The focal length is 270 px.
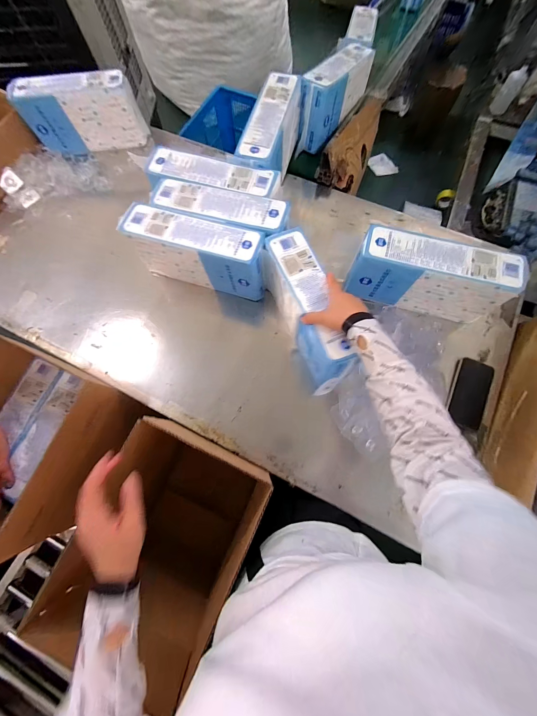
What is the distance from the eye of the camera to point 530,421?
1.697ft

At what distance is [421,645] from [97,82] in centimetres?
123.2

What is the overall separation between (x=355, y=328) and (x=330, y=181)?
1.952 ft

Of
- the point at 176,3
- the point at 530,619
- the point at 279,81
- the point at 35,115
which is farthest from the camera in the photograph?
the point at 176,3

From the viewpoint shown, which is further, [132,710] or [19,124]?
[19,124]

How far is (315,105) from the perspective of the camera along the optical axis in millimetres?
722

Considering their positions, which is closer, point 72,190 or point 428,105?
point 72,190

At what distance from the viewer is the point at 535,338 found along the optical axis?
610mm

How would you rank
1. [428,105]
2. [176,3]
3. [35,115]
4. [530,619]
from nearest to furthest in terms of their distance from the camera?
[530,619]
[35,115]
[176,3]
[428,105]

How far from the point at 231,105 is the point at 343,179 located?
1.11 metres

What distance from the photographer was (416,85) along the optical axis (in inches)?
72.08

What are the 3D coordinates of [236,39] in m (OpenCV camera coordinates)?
(-0.187, -1.882, 1.599)

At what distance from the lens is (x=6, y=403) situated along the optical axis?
0.65m

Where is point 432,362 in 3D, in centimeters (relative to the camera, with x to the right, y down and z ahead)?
(38.9, 1.1, 63.9)

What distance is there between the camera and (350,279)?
25.45 inches

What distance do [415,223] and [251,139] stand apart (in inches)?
19.29

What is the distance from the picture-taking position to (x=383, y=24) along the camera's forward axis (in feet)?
4.76

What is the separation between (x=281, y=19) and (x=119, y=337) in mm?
2315

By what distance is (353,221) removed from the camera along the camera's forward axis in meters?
0.76

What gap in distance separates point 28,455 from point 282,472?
23.25 inches

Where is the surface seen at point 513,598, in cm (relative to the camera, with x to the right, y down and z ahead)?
(14.9, 14.6, 16.4)

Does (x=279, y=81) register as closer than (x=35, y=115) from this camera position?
Yes

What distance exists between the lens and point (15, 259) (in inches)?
29.94
